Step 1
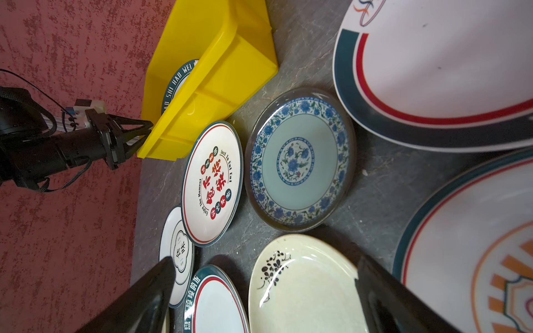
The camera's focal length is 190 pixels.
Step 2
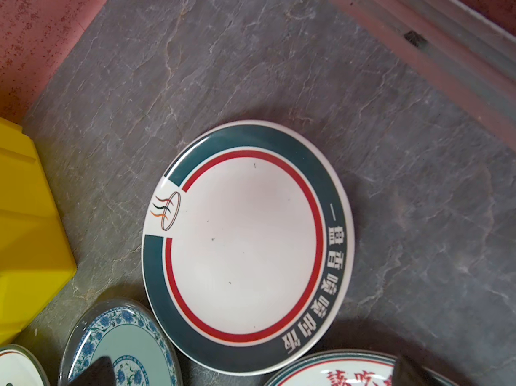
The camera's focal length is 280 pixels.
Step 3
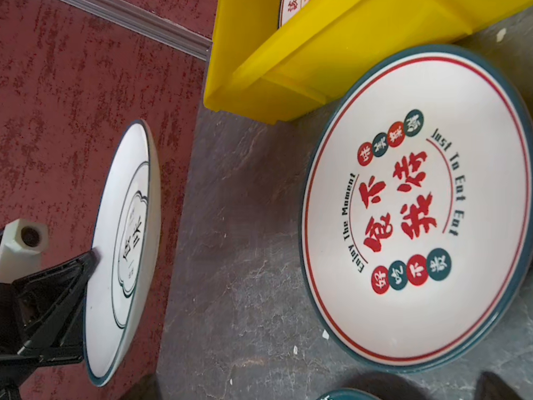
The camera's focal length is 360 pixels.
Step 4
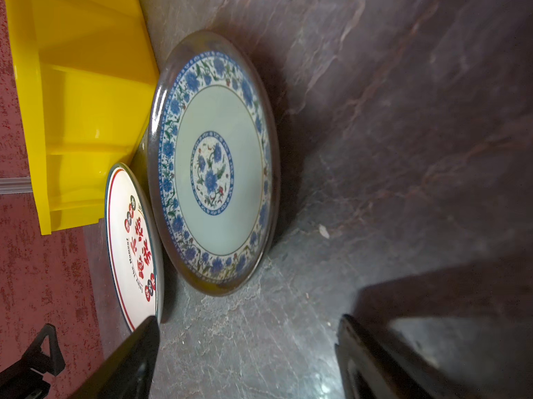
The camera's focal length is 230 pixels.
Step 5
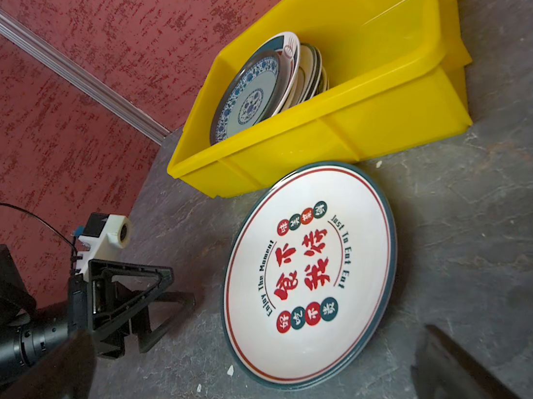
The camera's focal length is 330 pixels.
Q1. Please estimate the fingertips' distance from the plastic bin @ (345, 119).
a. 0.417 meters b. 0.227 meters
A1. b.

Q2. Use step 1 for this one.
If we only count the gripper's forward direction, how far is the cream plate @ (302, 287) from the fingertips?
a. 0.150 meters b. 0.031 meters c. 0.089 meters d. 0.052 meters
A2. d.

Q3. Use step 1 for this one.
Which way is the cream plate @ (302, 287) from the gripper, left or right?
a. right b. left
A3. a.

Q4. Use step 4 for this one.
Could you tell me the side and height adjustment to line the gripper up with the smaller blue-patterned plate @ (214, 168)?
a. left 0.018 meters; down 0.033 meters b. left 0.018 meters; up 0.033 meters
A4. b.

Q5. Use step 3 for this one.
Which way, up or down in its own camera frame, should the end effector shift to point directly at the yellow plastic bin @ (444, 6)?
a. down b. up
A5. b.

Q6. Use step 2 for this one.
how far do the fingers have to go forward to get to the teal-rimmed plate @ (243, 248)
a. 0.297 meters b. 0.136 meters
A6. b.

